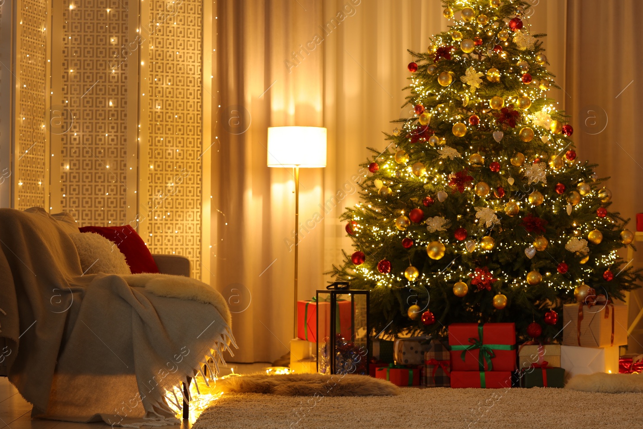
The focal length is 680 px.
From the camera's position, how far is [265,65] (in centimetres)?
477

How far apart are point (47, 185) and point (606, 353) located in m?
3.44

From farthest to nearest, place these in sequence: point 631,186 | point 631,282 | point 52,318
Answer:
point 631,186
point 631,282
point 52,318

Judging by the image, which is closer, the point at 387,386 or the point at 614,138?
the point at 387,386

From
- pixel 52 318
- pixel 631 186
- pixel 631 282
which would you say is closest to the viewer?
pixel 52 318

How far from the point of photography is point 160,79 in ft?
14.5

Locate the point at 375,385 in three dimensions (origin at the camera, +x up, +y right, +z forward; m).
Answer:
(-0.80, 0.26, 3.20)

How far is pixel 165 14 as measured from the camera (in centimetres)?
442

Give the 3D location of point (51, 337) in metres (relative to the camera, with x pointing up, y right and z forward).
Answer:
(-0.50, -1.11, 2.78)

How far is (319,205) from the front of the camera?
4.81m

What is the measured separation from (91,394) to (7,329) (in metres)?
0.44

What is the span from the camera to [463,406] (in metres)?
2.95

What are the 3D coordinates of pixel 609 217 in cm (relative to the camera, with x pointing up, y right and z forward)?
(-2, 166, 389)

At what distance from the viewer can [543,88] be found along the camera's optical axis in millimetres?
3870

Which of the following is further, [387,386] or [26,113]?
[26,113]

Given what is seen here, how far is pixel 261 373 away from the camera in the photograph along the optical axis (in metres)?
3.65

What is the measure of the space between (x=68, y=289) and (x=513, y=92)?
254cm

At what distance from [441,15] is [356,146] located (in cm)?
113

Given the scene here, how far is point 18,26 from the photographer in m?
4.04

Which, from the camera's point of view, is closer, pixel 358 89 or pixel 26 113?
pixel 26 113

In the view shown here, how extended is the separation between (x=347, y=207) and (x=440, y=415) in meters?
1.80

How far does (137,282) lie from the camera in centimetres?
296

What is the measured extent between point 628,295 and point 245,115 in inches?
114
